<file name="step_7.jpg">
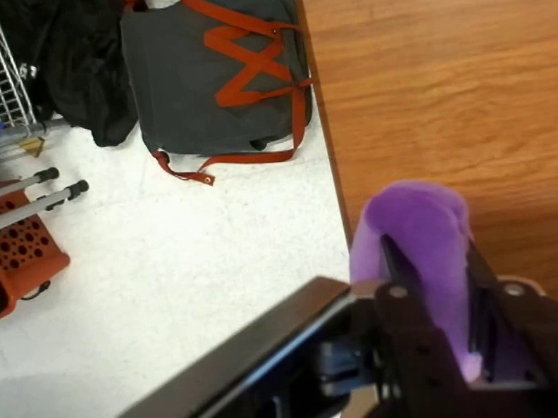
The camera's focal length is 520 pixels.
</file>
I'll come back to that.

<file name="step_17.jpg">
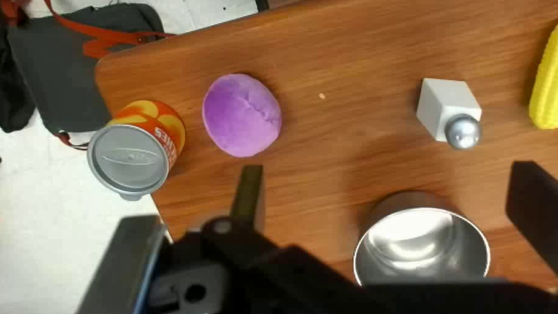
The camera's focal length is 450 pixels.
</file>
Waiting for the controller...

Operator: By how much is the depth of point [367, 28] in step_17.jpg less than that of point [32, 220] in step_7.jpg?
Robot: 0.951 m
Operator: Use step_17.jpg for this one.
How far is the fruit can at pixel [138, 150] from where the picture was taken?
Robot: 0.373 m
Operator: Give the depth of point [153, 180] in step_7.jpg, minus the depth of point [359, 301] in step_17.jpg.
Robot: 1.116 m
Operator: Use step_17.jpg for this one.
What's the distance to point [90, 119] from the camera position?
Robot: 1.151 m
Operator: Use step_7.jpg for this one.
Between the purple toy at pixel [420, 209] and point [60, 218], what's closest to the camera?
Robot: the purple toy at pixel [420, 209]
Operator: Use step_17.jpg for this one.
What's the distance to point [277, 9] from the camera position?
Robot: 0.365 m
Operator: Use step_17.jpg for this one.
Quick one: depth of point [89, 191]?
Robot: 1.353 m
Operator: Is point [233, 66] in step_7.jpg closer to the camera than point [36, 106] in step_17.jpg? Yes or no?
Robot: yes
